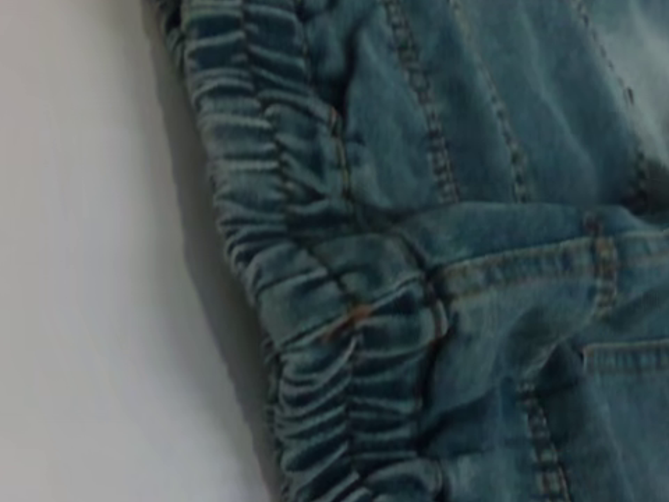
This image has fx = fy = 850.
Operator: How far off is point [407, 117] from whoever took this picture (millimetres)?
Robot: 281 mm or so.
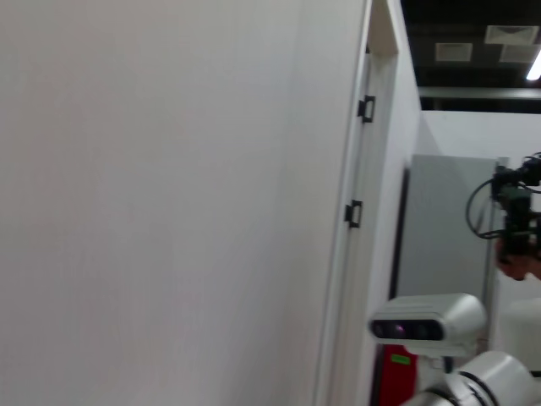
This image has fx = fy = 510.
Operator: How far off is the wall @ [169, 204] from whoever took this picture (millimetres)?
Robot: 583 mm or so.
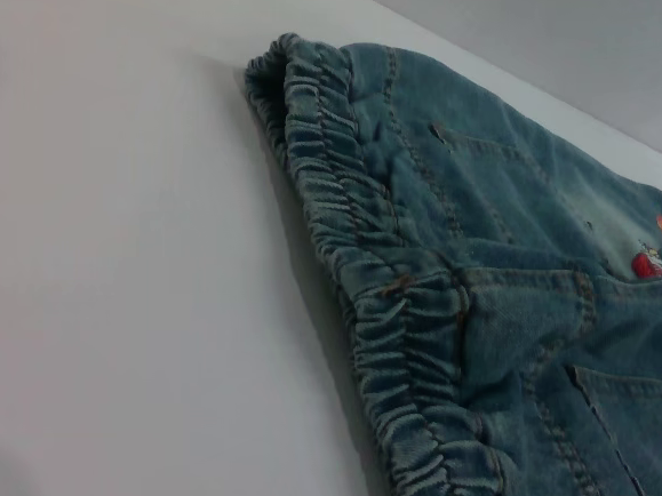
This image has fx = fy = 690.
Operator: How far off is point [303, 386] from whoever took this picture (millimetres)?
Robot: 234 mm or so.
